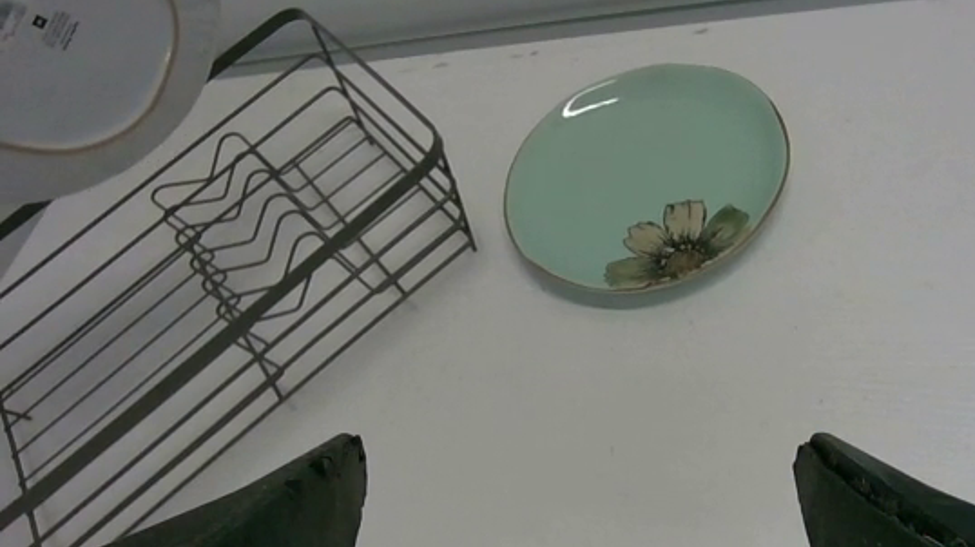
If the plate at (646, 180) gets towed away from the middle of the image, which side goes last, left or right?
left

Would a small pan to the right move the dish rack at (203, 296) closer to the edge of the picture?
yes

